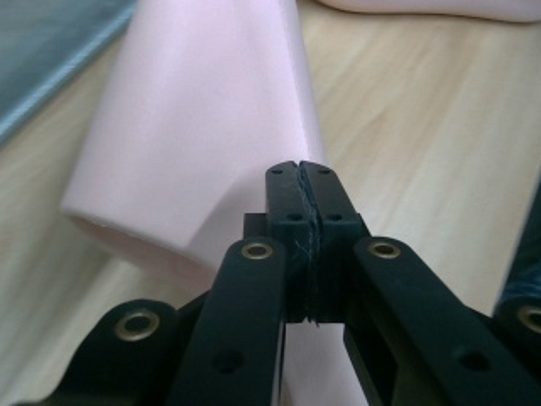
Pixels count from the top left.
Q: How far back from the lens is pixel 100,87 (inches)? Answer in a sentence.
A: Seen from the camera, pixel 100,87 lies at a depth of 8.5 inches.
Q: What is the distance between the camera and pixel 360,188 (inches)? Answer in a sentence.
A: In camera coordinates, pixel 360,188 has a depth of 9.1 inches.
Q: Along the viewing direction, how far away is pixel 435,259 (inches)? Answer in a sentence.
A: From where the picture was taken, pixel 435,259 is about 8.9 inches away.
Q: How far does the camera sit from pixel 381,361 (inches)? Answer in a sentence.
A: From where the picture was taken, pixel 381,361 is about 2.8 inches away.
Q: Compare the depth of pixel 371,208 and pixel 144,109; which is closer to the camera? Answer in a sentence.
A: Weighing pixel 371,208 against pixel 144,109 for camera distance, the nearer is pixel 144,109.
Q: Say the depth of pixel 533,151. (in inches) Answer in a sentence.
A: The distance between the camera and pixel 533,151 comes out to 10.6 inches.
